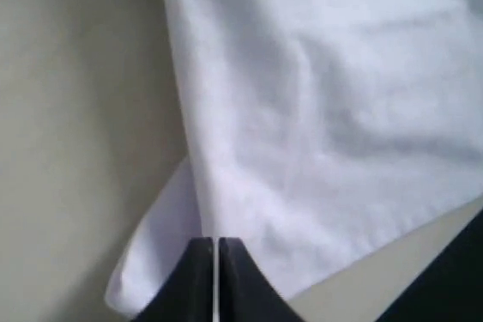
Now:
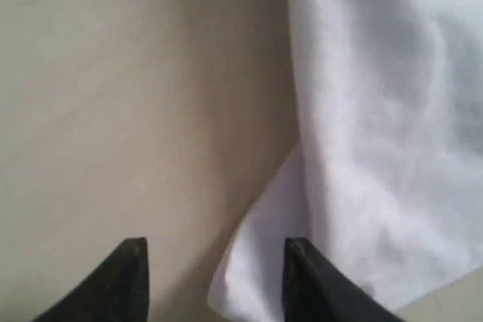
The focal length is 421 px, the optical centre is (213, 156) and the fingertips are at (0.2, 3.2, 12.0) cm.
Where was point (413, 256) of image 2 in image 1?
[299, 250]
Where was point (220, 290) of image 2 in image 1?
[117, 290]
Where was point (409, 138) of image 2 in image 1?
[287, 143]
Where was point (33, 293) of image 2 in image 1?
out of view
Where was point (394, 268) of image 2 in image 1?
[281, 261]
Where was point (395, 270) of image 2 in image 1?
[283, 262]
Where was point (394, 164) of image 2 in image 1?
[275, 167]
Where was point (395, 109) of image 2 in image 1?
[272, 117]
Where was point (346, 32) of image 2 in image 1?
[220, 48]
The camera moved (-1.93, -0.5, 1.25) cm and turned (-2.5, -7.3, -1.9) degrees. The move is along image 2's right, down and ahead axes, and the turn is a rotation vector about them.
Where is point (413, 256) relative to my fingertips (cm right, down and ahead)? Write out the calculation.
Same point in image 1: (299, 250)
Lens distortion: small
Corrected for the turn = (299, 250) rotated by (2.5, 7.3, 1.9) degrees = (353, 238)
Disparity in x = 353 - 413 = -60 px
Pixels from centre = 353 - 213 = 140 px
Depth = (focal length · move right - pixels from centre · move ahead) / disparity = (421 · (-1.93) - 140 · 1.25) / (-60) = (-812.53 - 175) / (-60) = -987.53 / (-60) = 16.5 cm
Right of the camera = (x - centre x) · depth / focal length = (413 - 213) · 16.5 / 421 = 7.8 cm
Down from the camera = (y - centre y) · depth / focal length = (256 - 156) · 16.5 / 421 = 3.9 cm
Offset = (right, down, depth) - fingertips = (7.8, 3.9, 16.5) - (0.2, 3.2, 12.0) = (7.6, 0.7, 4.5) cm
Would the fingertips close on that exact spot? no
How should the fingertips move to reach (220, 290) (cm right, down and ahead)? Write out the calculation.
Same point in image 1: (117, 290)
Lens distortion: small
Corrected for the turn = (117, 290) rotated by (2.5, 7.3, 1.9) degrees = (169, 265)
Disparity in x = 169 - 220 = -51 px
Pixels from centre = 169 - 213 = -44 px
Depth = (focal length · move right - pixels from centre · move ahead) / disparity = (421 · (-1.93) - (-44) · 1.25) / (-51) = (-812.53 - (-55)) / (-51) = -757.53 / (-51) = 14.9 cm
Right of the camera = (x - centre x) · depth / focal length = (220 - 213) · 14.9 / 421 = 0.2 cm
Down from the camera = (y - centre y) · depth / focal length = (290 - 156) · 14.9 / 421 = 4.7 cm
Offset = (right, down, depth) - fingertips = (0.2, 4.7, 14.9) - (0.2, 3.2, 12.0) = (0.0, 1.5, 2.9) cm
Would the fingertips close on that exact spot? no
